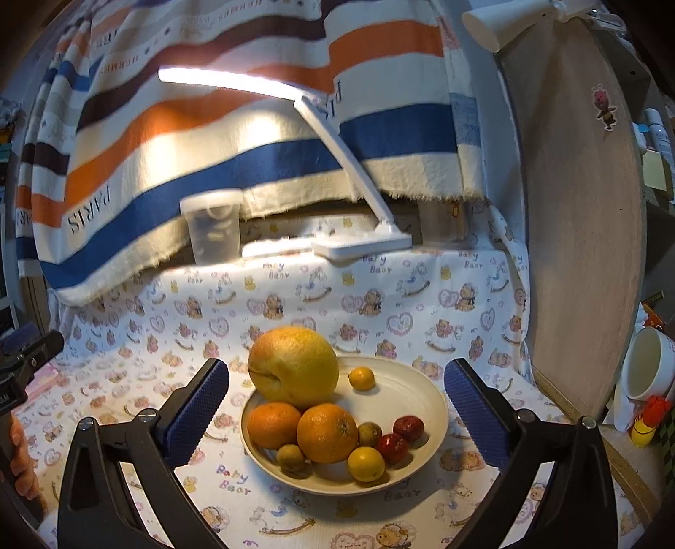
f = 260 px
Report the point-to-point distance between pixel <411, 326> and the lit lamp @ <363, 245>. I need it in inches. Digits only.
Answer:
5.0
Nearer to camera: the lit lamp @ <363, 245>, or pixel <187, 444>?
Answer:
pixel <187, 444>
So which is further, pixel <441, 320> or pixel <422, 111>?
Answer:
pixel <441, 320>
Let me know the depth of pixel <279, 167>. I need it in inches. Digits only.
Answer:
14.0
